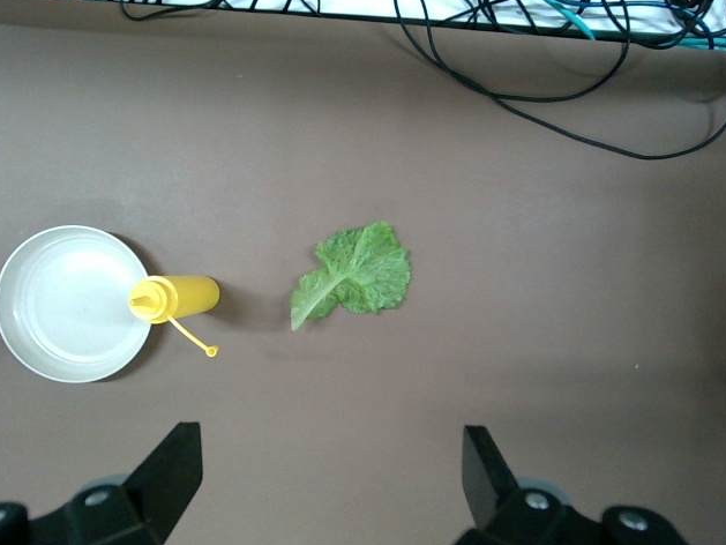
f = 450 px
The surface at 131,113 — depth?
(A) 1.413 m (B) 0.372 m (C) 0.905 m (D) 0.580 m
(D)
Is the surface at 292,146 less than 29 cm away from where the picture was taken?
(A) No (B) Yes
(A)
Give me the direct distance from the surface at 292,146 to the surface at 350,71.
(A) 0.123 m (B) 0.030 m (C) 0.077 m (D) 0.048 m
(A)
